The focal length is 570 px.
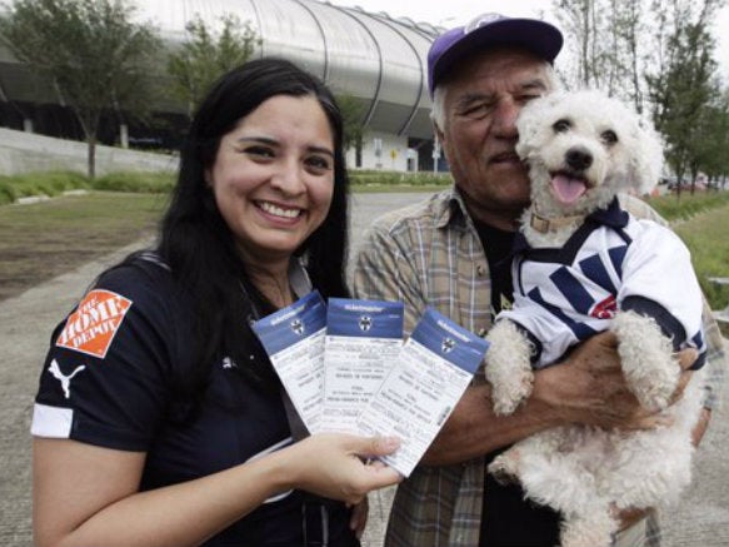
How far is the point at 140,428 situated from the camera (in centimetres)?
126

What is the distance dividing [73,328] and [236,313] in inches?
14.6

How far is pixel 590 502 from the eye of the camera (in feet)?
5.85

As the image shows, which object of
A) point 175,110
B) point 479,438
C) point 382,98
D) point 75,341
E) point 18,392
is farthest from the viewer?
point 382,98

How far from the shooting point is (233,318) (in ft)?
4.87

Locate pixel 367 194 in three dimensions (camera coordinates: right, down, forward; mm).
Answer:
(142, -3467, 25306)

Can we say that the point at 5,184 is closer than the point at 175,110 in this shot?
Yes

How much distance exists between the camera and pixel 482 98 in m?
2.00

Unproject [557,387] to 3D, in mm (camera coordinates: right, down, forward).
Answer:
(595, 352, 1727)

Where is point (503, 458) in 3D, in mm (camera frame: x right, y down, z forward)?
(441, 587, 1788)

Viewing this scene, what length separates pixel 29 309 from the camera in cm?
652

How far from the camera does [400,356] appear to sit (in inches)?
54.7

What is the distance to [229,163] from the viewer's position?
157 centimetres

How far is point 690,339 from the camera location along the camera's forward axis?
1.63 meters

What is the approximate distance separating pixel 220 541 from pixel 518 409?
92 cm

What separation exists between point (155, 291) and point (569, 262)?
119cm

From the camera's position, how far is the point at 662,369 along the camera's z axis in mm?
1584

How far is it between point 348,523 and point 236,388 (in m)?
0.60

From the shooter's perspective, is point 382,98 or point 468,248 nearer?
point 468,248

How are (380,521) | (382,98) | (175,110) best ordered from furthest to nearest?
(382,98) → (175,110) → (380,521)

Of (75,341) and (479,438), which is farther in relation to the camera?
(479,438)

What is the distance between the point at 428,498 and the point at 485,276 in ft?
2.41

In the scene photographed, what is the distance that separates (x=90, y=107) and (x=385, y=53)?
30.0 metres
